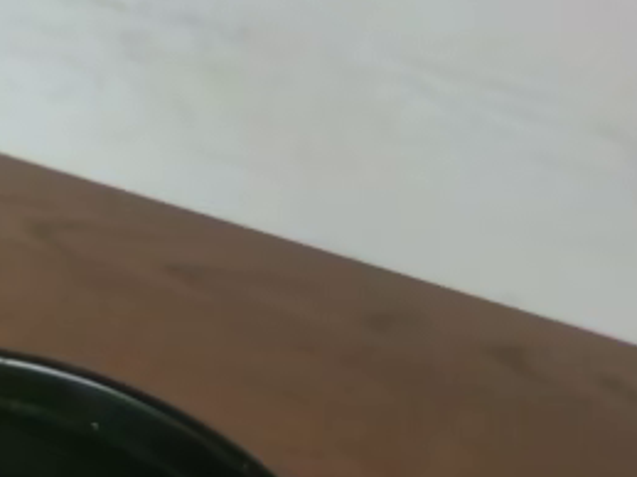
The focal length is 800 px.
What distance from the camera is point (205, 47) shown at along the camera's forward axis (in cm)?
58.3

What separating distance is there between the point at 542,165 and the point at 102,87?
1.074ft

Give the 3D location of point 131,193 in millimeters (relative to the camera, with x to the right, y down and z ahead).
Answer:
(-150, -36, 633)

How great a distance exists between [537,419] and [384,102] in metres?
0.241

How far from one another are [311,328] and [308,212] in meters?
0.123

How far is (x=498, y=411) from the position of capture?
0.490 metres

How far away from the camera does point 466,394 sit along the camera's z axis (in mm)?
498

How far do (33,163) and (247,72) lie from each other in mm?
194

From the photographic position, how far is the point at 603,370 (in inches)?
23.02

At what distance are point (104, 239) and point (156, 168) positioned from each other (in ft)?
0.302

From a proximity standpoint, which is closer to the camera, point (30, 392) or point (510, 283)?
point (30, 392)

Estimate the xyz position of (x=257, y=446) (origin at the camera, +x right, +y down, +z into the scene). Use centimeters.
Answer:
(-3.1, 10.5, 39.4)

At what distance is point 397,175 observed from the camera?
60.1cm

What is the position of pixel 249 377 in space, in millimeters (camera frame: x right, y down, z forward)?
(-40, 79, 447)

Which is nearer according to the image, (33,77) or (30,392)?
(30,392)

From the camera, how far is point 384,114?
0.586 metres

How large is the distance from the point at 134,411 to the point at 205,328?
0.122 meters

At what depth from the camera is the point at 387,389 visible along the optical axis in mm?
478

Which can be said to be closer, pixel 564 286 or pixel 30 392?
pixel 30 392

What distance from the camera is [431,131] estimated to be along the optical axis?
589mm

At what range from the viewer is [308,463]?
0.393 metres
